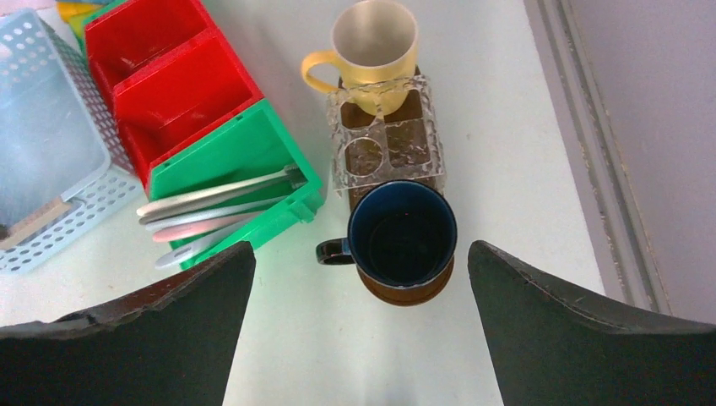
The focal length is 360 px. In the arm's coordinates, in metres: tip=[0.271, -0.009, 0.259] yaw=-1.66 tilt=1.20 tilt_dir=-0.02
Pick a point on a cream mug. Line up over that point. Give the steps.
Cream mug: pixel (374, 33)
Where the gripper would land: (388, 281)
Error right in the image ≈ -0.010 m
Error up in the image ≈ 0.246 m
Image right, in the arm's axes = (cos(yaw), sin(yaw)) = (cos(-1.66), sin(-1.66)) = (-0.089, -0.996)
Image up, in the arm's axes = (-sin(yaw), cos(yaw)) = (0.996, -0.089)
Move = error right × image right + error up × image up = -0.010 × (-0.089, -0.996) + 0.246 × (0.996, -0.089) = (0.246, -0.012) m
Target = tip + move = (0.271, -0.009) + (0.246, -0.012) = (0.517, -0.021) m
Length of the move = √(0.246² + (-0.012)²) = 0.246 m
Lined up before moving (within 0.02 m)? 0.246 ≥ 0.02, so no
